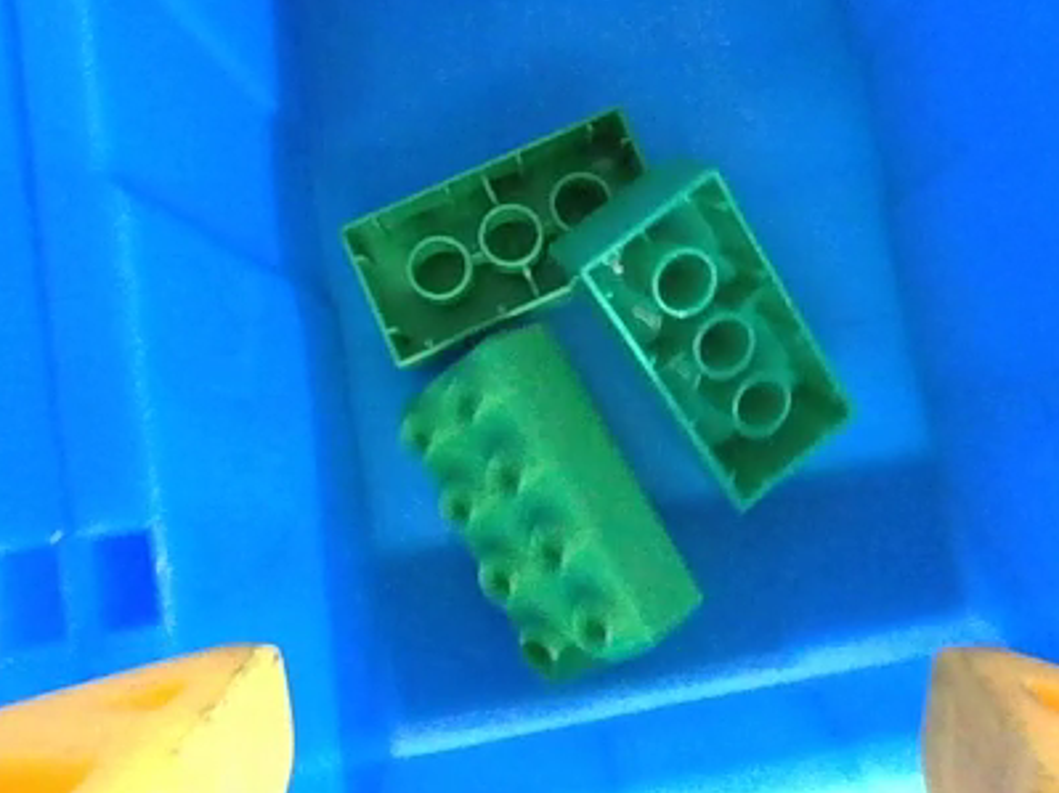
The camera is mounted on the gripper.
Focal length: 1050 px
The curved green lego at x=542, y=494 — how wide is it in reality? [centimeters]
About 3.4 centimeters.
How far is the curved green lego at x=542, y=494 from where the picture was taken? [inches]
Its depth is about 7.8 inches.
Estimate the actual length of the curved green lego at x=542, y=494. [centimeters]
It measures roughly 6.4 centimeters.
